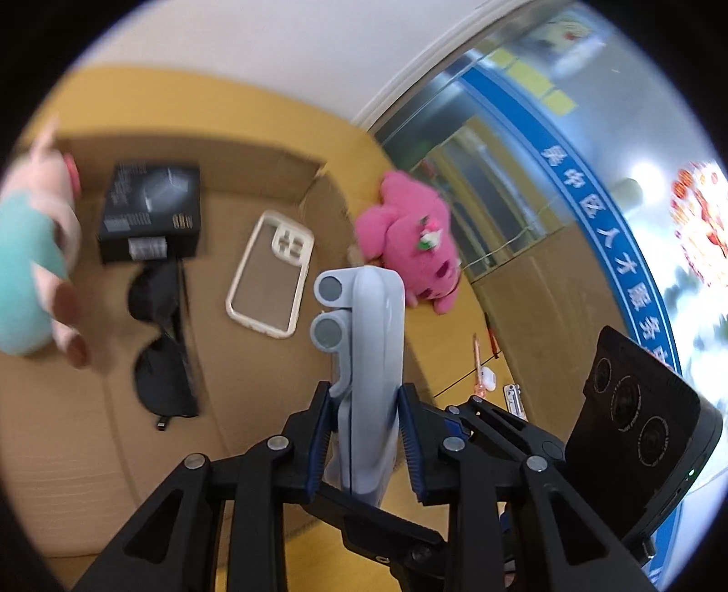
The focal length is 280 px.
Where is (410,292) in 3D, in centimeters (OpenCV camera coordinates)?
(6.9, -3.6, 41.0)

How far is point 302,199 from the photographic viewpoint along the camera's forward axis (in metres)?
0.359

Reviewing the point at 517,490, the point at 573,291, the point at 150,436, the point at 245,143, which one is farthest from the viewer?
the point at 573,291

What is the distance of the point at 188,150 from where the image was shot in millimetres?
210

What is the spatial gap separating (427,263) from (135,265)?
1.134 ft

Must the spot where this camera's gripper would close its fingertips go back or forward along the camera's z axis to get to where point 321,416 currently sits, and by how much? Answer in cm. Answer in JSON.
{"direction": "back", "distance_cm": 3.6}

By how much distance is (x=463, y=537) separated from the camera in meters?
0.043

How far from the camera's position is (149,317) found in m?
0.174

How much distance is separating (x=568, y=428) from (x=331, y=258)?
68.8 centimetres

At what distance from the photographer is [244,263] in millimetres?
262

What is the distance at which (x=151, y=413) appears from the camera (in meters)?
0.154

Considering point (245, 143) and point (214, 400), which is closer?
point (214, 400)

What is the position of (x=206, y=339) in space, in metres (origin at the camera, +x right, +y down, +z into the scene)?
(-0.131, 0.019, 0.209)

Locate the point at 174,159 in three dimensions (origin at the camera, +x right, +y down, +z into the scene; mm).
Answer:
(-191, -159, 205)

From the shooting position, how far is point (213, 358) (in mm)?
207

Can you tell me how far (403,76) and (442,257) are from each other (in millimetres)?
651

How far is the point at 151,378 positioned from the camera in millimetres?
160

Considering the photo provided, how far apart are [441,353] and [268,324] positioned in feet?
0.949

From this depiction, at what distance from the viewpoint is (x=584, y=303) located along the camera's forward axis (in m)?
0.496

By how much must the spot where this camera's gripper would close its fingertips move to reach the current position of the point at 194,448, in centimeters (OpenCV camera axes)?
(-12.5, 6.3, 3.4)

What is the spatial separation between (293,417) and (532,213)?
693mm

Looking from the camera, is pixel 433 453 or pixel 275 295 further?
pixel 275 295

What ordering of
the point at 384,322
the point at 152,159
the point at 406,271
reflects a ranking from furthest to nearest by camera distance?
the point at 406,271
the point at 152,159
the point at 384,322

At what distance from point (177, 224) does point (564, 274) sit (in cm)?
70.1

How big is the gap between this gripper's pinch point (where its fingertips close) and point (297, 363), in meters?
0.145

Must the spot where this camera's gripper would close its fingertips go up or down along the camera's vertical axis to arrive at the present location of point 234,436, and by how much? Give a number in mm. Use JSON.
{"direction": "down", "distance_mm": 59}

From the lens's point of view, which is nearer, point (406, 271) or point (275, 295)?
point (275, 295)
